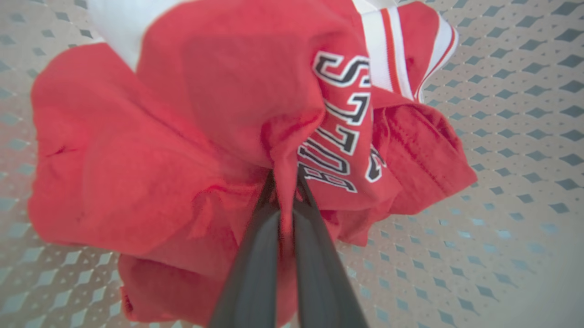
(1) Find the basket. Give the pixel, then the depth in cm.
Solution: column 511, row 91, 12.3 cm
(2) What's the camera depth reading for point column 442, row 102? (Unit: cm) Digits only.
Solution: 16.1
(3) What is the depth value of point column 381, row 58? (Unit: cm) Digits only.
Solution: 10.8
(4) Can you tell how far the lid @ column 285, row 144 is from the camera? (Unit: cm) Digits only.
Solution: Not in view.
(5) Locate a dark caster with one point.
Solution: Can't see any dark caster.
